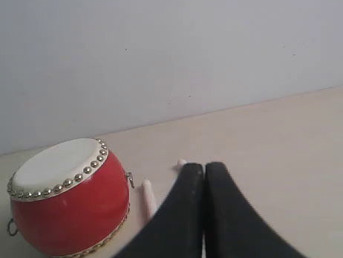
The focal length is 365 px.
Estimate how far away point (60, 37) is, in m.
0.681
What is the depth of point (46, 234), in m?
0.422
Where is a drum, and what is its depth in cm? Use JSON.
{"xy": [69, 203], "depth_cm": 41.2}
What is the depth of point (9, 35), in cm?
68.6
